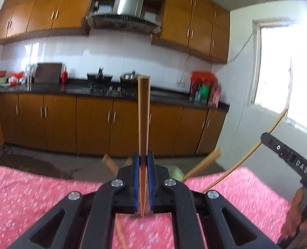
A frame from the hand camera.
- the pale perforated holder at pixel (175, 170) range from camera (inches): 14.1
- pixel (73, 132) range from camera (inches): 51.1
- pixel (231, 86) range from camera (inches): 68.1
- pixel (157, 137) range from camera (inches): 63.5
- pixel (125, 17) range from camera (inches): 44.6
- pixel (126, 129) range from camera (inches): 57.6
